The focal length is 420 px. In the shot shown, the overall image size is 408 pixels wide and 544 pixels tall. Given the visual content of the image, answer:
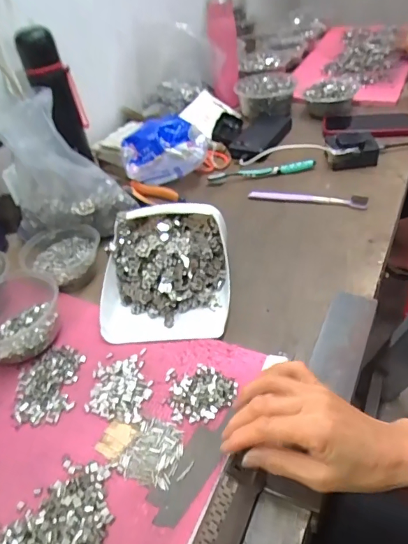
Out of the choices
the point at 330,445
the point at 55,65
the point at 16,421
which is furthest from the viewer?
the point at 55,65

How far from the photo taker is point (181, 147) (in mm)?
696

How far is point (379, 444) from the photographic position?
313mm

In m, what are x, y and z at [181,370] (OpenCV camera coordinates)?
(-0.024, 0.104, 0.451)

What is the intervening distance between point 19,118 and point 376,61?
2.929 ft

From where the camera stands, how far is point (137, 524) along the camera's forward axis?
1.132 feet

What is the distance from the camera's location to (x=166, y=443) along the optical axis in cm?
38.9

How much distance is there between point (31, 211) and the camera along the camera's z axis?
0.602m

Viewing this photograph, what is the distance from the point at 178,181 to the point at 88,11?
445 millimetres

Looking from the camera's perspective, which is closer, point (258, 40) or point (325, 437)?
point (325, 437)

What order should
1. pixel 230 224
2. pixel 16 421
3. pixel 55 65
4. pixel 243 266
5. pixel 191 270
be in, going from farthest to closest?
pixel 55 65 > pixel 230 224 > pixel 243 266 > pixel 191 270 > pixel 16 421

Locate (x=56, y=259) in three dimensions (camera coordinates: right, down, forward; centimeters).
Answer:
(-20.1, -1.7, 58.1)

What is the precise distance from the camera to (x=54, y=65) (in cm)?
69.9

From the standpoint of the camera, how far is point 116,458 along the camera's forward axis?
1.271ft

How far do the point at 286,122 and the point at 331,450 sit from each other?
724mm

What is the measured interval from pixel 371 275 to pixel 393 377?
0.617 metres

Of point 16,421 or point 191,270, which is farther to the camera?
point 191,270

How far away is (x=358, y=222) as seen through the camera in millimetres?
614

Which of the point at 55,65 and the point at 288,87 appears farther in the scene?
the point at 288,87

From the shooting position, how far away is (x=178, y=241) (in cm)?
53.3

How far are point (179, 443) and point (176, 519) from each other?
0.202ft

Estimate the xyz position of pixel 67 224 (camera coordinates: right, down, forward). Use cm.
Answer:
(-19.8, -6.9, 61.7)

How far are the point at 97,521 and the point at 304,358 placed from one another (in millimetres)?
252
